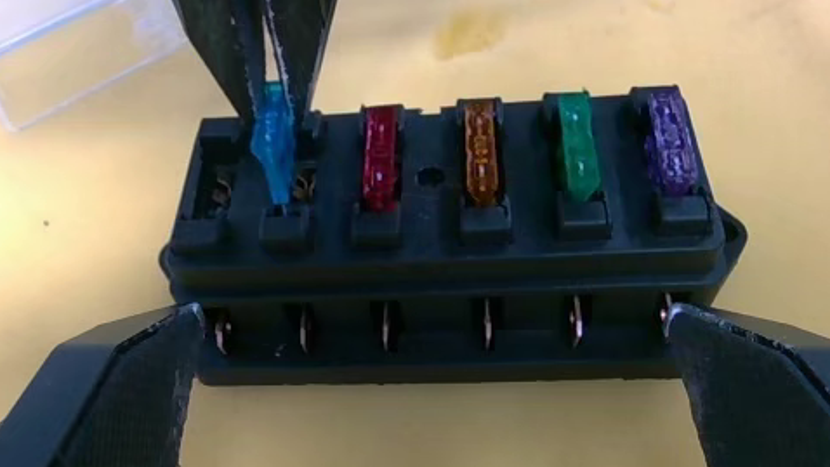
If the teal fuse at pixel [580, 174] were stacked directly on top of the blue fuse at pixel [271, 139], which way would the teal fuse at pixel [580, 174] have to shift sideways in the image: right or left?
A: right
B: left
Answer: B: left
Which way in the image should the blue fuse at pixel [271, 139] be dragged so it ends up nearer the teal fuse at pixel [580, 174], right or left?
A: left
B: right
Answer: B: right
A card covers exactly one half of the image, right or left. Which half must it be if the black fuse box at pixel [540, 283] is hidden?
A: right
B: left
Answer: A: right
